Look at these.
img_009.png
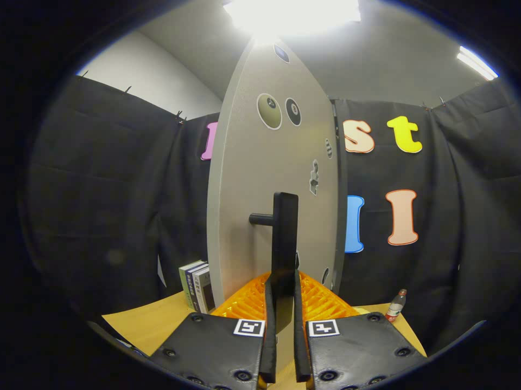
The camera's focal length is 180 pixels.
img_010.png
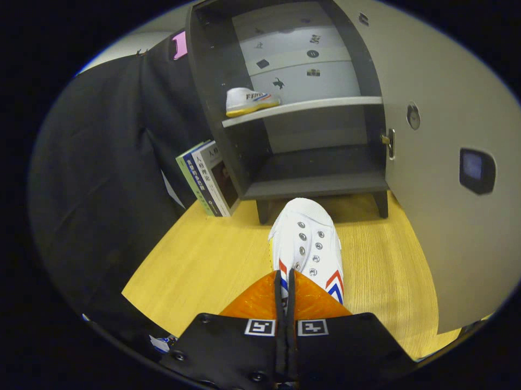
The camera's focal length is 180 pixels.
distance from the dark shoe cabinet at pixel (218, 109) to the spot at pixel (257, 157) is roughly 19.8 cm
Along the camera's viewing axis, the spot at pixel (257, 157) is 48.5 cm out.
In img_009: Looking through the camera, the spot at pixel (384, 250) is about 52.9 cm away.
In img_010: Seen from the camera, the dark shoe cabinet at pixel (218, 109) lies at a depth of 32.8 cm.
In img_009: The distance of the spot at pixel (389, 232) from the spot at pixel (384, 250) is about 8.9 cm.
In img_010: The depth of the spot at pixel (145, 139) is 76.0 cm.
